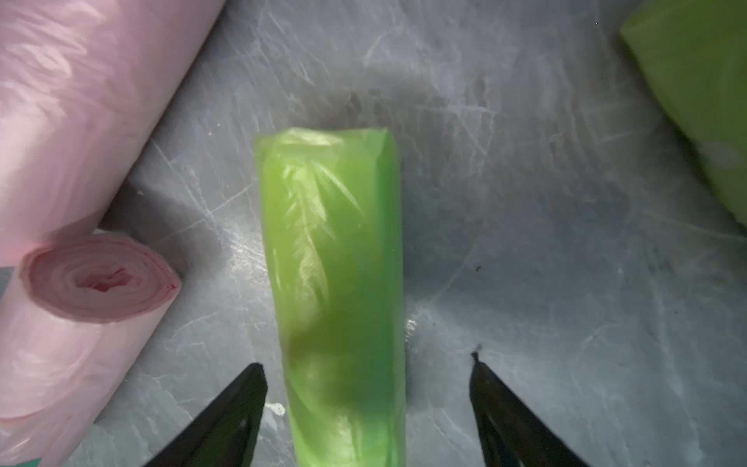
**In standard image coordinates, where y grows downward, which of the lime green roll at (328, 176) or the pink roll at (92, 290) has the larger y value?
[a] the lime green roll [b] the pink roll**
b

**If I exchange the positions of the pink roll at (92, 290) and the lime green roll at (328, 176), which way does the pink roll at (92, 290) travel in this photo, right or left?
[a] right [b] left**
a

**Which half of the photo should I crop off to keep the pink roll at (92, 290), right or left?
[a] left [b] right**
b

